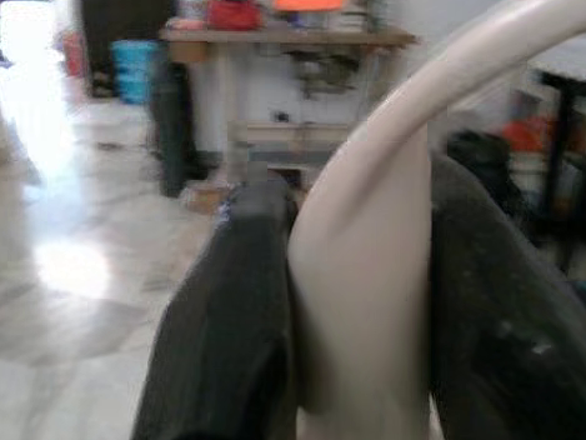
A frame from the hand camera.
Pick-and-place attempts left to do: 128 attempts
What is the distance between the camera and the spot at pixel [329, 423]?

7.5 centimetres

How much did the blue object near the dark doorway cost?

I can't tell its price from the photo.

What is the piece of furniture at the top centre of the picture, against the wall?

A wooden table or workbench

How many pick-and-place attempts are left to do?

128 attempts

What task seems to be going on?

A gripper with dark fingers seems to be holding or moving a pale, curved object.

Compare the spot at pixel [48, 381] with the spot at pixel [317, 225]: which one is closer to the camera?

the spot at pixel [317, 225]

